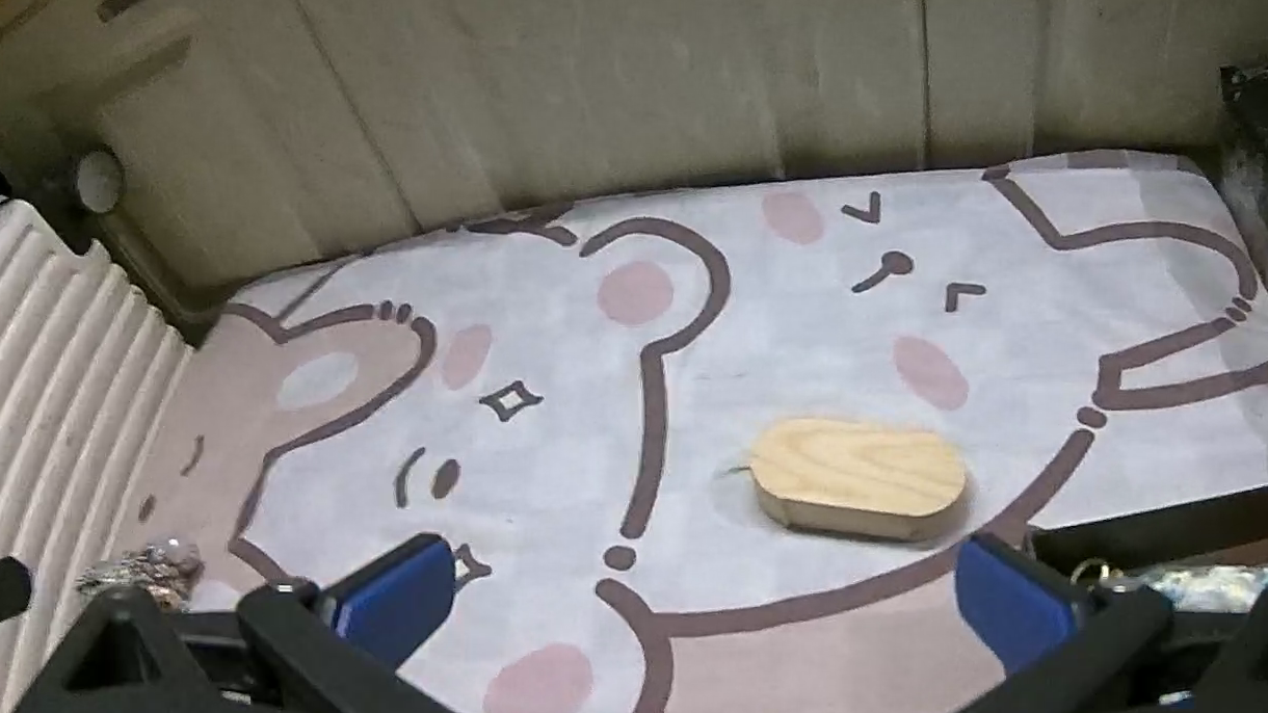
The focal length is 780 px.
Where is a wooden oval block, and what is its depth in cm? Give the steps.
Location: (825, 474)
Opposite edges: (750, 466), (968, 491)
Size in pixels = sqrt((968 - 750)**2 + (491 - 466)**2) = 219 px
True size ~ 9.2 cm
Depth = focal length * true size / size in pixels = 780 * 9.2 / 219 = 32.8 cm
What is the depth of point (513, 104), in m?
0.44
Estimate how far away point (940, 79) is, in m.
0.42
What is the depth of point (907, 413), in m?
0.35
